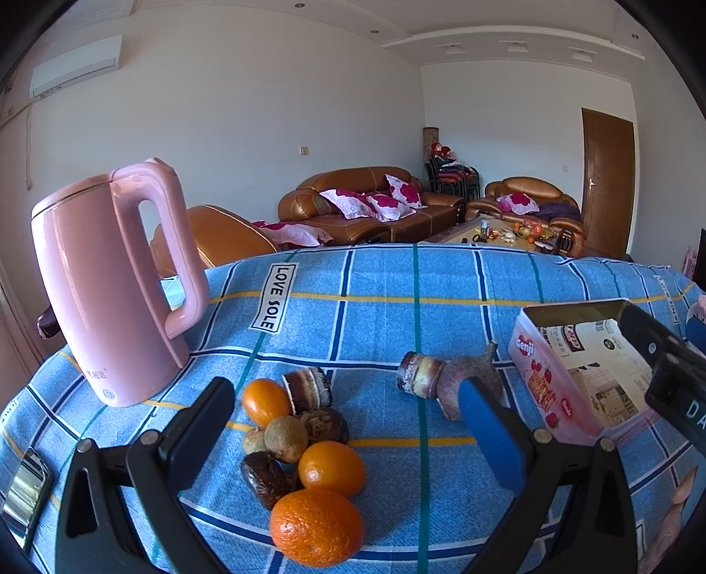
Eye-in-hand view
Input: Range to pixel <450, 332>?
Output: 10.1 inches
Input: what is distance of pixel <334, 403> to the camera
Output: 8.1 inches
Input: Tell me the distance from the viewpoint to the big orange at <317, 526>.
Output: 3.5 inches
Input: Check whether the distance from the camera to pixel <436, 526> exceeds 2.9 inches. Yes or no?
Output: Yes
Input: ok so pixel <225, 193> and pixel <246, 241>, which one is further away from the camera in this shot
Output: Pixel <225, 193>
Input: Check which of pixel <466, 401> and pixel <291, 318> is farther from the camera.
Output: Pixel <291, 318>
